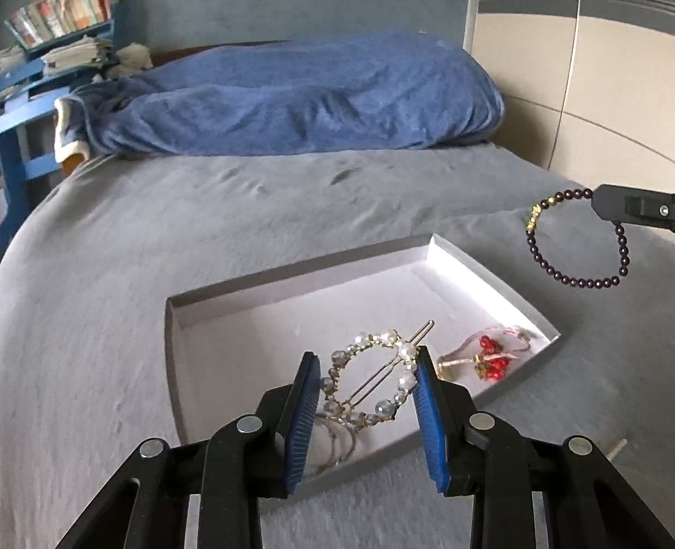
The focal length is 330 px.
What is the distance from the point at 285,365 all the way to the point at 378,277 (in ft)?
0.481

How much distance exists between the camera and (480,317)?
0.305m

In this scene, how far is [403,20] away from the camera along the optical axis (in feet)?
4.743

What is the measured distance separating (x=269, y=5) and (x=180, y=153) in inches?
42.56

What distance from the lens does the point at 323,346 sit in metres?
0.276

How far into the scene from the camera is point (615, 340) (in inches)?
10.66

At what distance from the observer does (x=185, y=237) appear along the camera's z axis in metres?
0.428

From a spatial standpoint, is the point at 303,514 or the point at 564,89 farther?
the point at 564,89

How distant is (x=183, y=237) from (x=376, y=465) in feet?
1.250

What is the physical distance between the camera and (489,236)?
18.02 inches

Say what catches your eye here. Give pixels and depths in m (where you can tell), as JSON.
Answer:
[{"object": "rumpled blue blanket", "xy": [291, 99], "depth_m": 0.840}, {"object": "round pearl hair clip", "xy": [373, 381], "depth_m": 0.247}, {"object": "dark beaded bracelet", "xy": [573, 251]}, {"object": "grey bedspread", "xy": [96, 300], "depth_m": 0.311}, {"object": "blue desk", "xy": [14, 120]}, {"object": "shallow white box", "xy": [204, 310], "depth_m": 0.288}]

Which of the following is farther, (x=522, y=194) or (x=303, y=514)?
(x=522, y=194)

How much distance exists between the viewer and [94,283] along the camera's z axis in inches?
13.24

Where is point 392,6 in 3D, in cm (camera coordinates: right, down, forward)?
(25.8, -146.9, 137.7)

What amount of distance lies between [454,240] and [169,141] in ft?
2.527

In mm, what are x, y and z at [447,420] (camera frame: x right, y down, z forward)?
(28, 38, 77)

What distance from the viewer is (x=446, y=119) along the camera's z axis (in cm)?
87.3

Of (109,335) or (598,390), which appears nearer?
(598,390)
